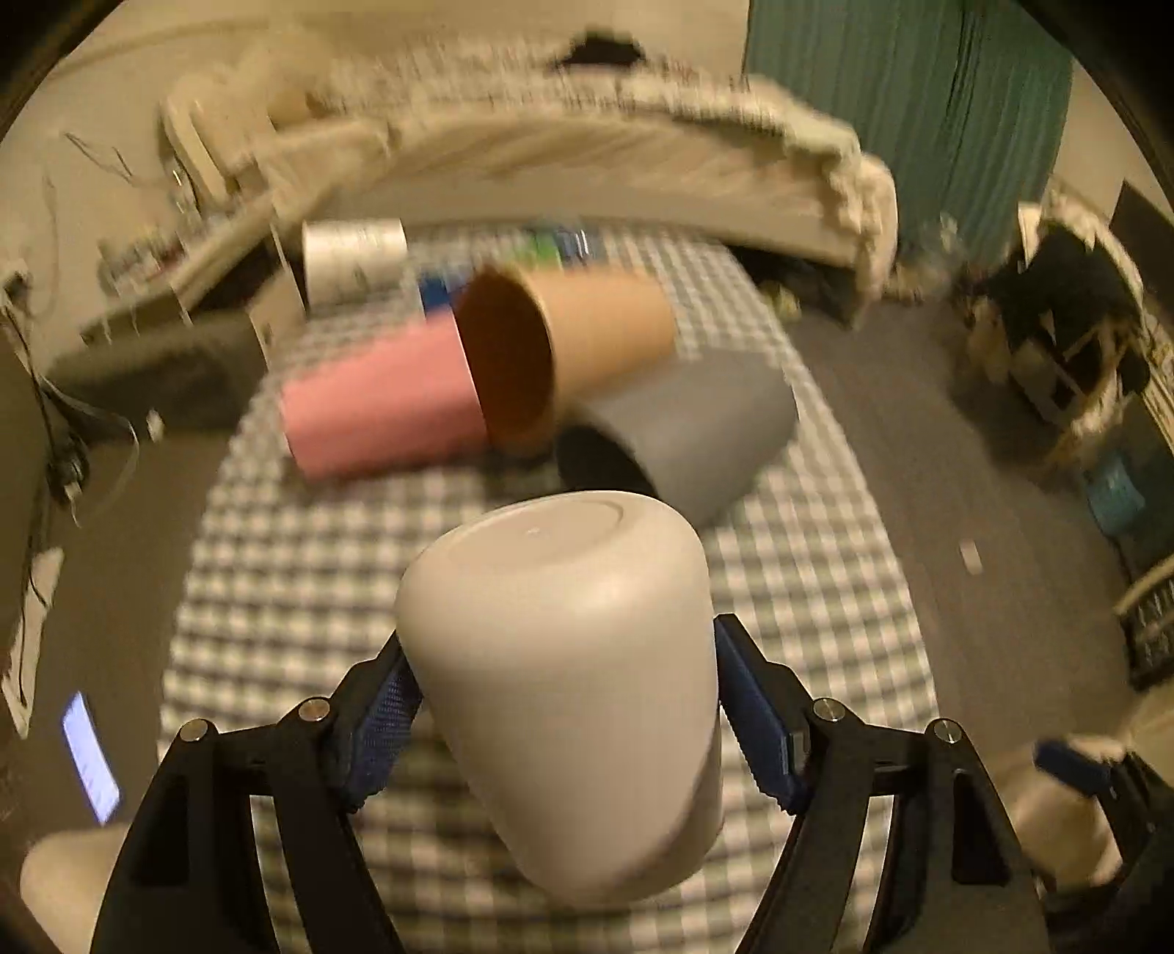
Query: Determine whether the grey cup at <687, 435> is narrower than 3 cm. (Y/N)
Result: N
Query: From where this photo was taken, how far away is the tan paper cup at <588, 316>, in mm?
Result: 174 mm
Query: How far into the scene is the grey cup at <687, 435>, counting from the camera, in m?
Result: 0.160 m
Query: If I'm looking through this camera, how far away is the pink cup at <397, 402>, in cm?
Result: 18.7 cm
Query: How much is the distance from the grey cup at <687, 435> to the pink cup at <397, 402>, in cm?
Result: 12.4 cm
